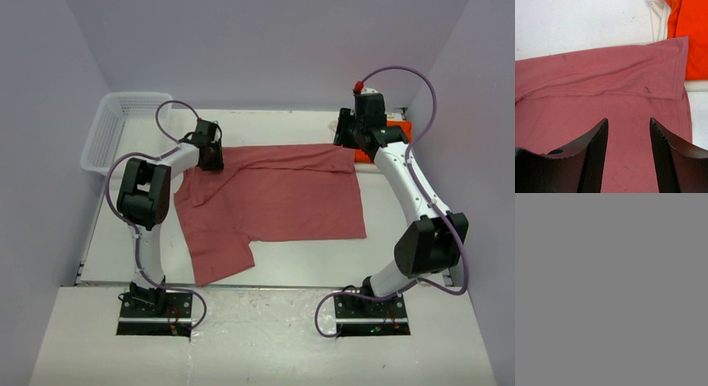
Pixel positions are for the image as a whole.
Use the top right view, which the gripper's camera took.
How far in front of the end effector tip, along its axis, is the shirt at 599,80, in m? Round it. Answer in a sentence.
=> Along the gripper's pointing direction, the shirt at 599,80 lies ahead of the fingertips by 0.18 meters.
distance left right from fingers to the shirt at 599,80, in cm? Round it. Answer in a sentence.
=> The TCP must translate sideways to align with the shirt at 599,80, by 7 centimeters left.
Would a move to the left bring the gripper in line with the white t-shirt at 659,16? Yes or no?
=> No
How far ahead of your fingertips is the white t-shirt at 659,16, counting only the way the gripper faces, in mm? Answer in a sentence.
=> Measured along the approach axis, the fingertips are short of the white t-shirt at 659,16 by 275 millimeters.
